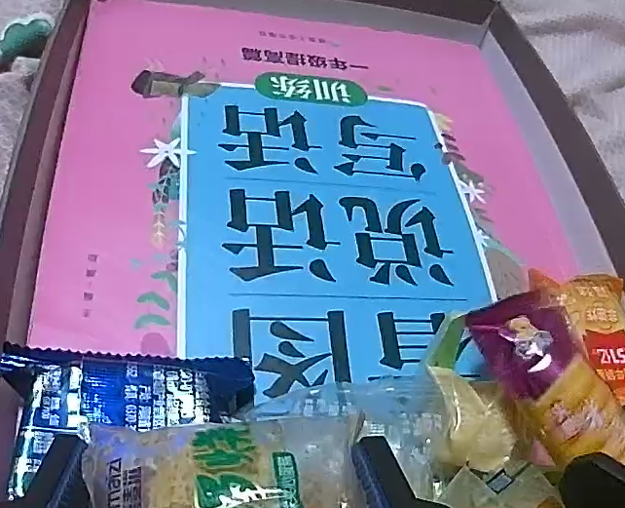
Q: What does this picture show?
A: An open box containing a pink and blue Chinese book, with several colourful packets at its near end.
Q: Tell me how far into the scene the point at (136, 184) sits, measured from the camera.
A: 8.3 inches
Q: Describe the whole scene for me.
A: A shallow open box with dark edges sits on a pale fabric surface, holding a pink book with a blue panel and large black Chinese characters, upside down to the camera. Several packaged items lie at the near end, including a dark blue packet, clear plastic packs, a purple and yellow packet and an orange one. Dark gripper parts show along the bottom edge.
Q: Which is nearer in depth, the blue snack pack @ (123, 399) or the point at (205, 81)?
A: The blue snack pack @ (123, 399)
